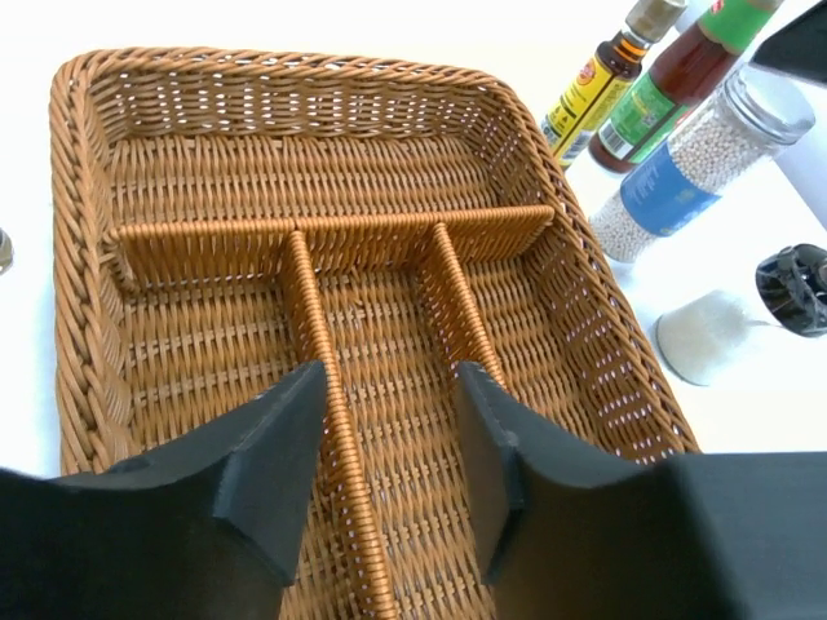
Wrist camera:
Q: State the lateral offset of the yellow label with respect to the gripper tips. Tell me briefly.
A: Maybe 14.1 cm to the right.
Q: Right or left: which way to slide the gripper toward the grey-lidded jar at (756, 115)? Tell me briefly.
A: Easy: right.
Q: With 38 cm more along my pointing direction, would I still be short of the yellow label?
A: No.
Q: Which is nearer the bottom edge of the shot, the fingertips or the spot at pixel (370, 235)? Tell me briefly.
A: The fingertips are nearer the bottom of the shot than the spot at pixel (370, 235).
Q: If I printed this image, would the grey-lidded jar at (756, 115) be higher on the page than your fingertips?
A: Yes.
